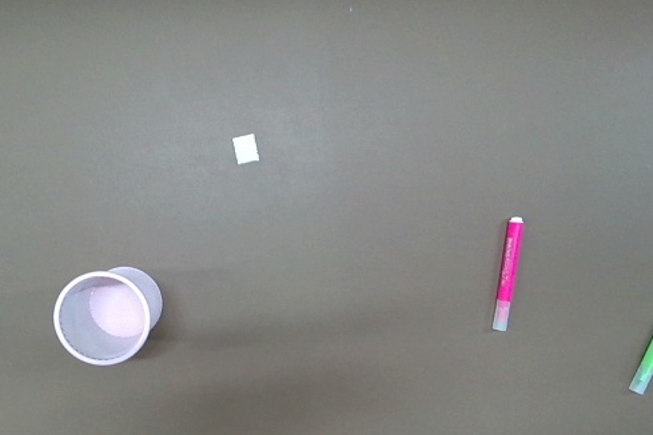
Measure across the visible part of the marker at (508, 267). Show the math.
Actual span: about 13.1 cm
Edge pixels: (500, 330), (516, 218)
Apparent span = sqrt((516 - 500)^2 + (330 - 218)^2) = 113 px
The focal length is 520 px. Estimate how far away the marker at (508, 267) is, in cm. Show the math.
Distance = focal length * actual span / apparent span = 520 * 13.1 / 113 = 60.3 cm
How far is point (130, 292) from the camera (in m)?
0.564
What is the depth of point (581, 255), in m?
0.597
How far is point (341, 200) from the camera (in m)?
0.579
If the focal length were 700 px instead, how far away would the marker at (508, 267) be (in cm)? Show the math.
Distance = focal length * actual span / apparent span = 700 * 13.1 / 113 = 81.2 cm
